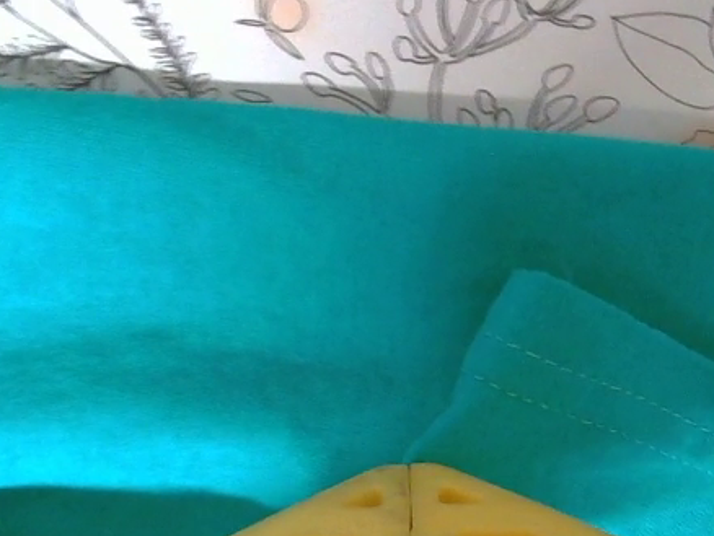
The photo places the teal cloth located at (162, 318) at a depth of 11 cm.
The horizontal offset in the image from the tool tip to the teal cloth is 4 cm left.
